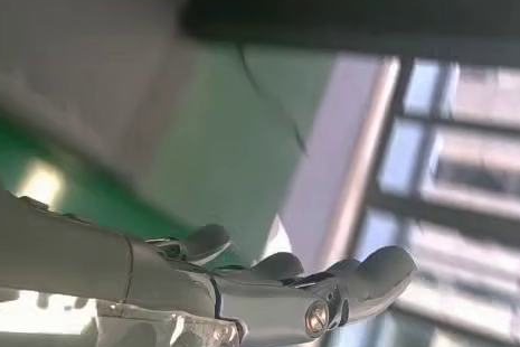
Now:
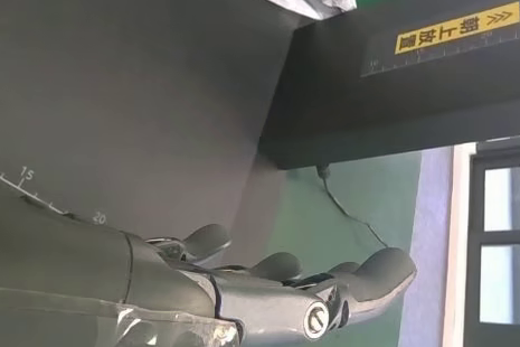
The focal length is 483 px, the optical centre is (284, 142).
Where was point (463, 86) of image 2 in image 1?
[362, 11]
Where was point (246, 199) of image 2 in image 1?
[161, 73]
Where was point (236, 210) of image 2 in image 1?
[150, 83]
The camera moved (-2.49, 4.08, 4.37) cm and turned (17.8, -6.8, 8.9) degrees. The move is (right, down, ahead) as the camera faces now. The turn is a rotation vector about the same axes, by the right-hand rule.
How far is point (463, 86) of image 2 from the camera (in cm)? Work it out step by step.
Match in image 1: (362, 11)
Lens distortion: small
Corrected for the turn = (362, 11) rotated by (-17.8, 6.8, -8.9) degrees = (409, 148)
Shift in y = 148 - 86 = 62 px
Pixels from centre = 148 - 142 = 6 px
Depth = (focal length * move down - pixels from centre * move ahead) / shift = (483 * 4.08 - 6 * 4.37) / 62 = (1970.64 - 26.22) / 62 = 1944.42 / 62 = 31.4 cm
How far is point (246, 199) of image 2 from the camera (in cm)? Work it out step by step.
Match in image 1: (161, 73)
Lens distortion: small
Corrected for the turn = (161, 73) rotated by (-17.8, 6.8, -8.9) degrees = (223, 239)
Shift in y = 239 - 199 = 40 px
Pixels from centre = 239 - 142 = 97 px
Depth = (focal length * move down - pixels from centre * move ahead) / shift = (483 * 4.08 - 97 * 4.37) / 40 = (1970.64 - 423.89) / 40 = 1546.75 / 40 = 38.7 cm
